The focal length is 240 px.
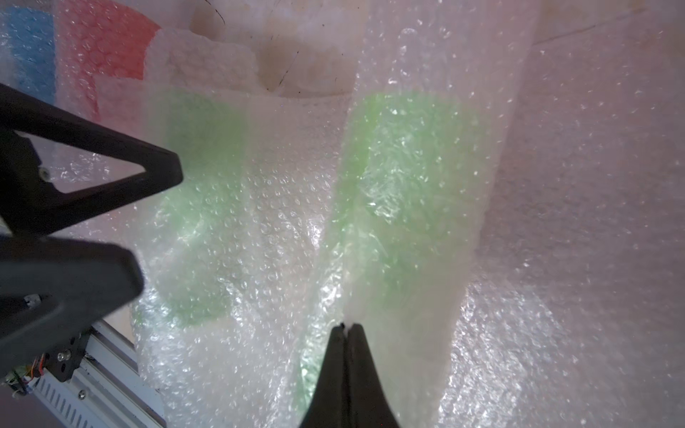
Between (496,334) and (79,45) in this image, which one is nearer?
(496,334)

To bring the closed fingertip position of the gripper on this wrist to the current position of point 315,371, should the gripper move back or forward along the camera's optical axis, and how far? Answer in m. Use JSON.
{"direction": "forward", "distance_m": 0.097}

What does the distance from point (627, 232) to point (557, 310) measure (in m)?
0.068

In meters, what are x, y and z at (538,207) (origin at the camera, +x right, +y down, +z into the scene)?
(0.143, -0.002, 0.177)

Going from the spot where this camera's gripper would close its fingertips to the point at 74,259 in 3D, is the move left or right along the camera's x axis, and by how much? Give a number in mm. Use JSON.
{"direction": "left", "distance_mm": 68}

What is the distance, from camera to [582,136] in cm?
17.5

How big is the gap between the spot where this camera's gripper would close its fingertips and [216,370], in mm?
157

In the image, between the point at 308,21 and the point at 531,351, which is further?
the point at 308,21

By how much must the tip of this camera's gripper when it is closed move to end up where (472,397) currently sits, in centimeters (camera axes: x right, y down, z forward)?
(9.6, 8.1, 8.6)

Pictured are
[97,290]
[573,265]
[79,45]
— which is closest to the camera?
[97,290]

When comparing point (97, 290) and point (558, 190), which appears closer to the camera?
point (97, 290)

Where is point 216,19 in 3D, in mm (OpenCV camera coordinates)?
(-147, -204, 274)

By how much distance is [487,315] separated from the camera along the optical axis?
18.1 cm

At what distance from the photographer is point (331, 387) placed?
65 millimetres

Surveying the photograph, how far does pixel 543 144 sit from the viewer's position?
18.0cm

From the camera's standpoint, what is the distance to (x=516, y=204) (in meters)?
0.181

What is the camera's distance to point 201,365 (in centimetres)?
18.9

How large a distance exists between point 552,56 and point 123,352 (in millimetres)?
513

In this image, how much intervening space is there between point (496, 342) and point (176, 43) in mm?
313

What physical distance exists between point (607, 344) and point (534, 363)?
0.153 ft

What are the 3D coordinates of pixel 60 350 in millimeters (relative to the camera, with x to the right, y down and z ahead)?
(-345, 158, 290)

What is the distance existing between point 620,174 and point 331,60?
24.3 cm

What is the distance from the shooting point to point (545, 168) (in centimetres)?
17.8

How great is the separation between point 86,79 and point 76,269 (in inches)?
9.80

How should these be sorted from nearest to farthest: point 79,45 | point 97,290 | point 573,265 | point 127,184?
point 97,290
point 127,184
point 573,265
point 79,45

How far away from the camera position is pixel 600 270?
16.6 cm

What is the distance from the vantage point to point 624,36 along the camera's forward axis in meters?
0.175
